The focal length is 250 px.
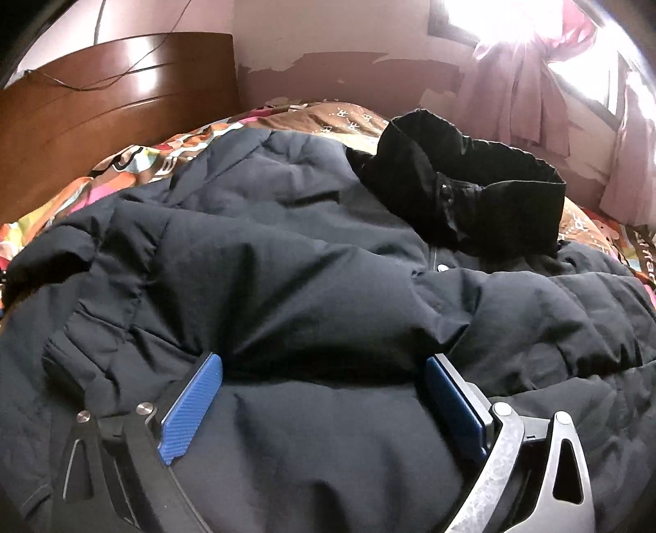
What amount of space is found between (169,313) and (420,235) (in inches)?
7.93

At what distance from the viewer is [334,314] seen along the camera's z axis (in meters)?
0.103

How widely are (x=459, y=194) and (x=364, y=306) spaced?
181 mm

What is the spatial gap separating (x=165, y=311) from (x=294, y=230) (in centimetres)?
8.8

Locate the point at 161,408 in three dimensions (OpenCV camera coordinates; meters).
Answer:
(-0.053, 0.040, 0.062)

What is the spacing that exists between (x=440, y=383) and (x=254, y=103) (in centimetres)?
131.4

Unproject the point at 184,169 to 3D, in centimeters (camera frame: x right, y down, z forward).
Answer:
(-11.1, -9.2, 16.2)

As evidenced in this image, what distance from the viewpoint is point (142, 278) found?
10.7 centimetres

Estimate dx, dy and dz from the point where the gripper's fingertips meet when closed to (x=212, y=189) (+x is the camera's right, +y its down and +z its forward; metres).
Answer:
(-0.079, -0.104, 0.025)

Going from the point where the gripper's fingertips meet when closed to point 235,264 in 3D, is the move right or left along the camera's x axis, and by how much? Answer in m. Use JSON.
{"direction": "left", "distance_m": 0.043}

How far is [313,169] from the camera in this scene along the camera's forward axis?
0.193 metres

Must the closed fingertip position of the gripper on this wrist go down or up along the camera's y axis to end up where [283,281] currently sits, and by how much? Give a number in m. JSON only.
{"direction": "up", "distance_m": 0.038}

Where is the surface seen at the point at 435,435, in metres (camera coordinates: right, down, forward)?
(0.041, 0.056, 0.075)

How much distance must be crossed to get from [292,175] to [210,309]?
0.409ft

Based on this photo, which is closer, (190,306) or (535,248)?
(190,306)

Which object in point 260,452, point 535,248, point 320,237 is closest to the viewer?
point 260,452

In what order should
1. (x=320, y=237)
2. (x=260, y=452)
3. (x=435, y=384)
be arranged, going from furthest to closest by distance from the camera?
1. (x=320, y=237)
2. (x=435, y=384)
3. (x=260, y=452)

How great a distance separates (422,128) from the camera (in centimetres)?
19.3

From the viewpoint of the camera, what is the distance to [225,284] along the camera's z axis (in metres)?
0.111

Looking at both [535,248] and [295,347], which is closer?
[295,347]

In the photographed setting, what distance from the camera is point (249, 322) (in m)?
0.106

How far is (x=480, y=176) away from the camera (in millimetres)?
212

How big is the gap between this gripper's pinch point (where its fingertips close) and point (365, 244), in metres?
0.075

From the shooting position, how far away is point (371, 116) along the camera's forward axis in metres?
0.580

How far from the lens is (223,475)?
5.9 centimetres

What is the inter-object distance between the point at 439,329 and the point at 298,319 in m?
0.062

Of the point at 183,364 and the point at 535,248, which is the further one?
the point at 535,248
